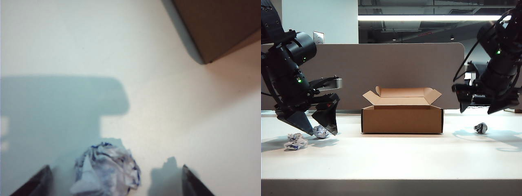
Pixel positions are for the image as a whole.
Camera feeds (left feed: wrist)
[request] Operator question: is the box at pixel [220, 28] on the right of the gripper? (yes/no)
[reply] Yes
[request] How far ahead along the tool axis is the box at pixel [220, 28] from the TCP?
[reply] Estimated 1.5 in.
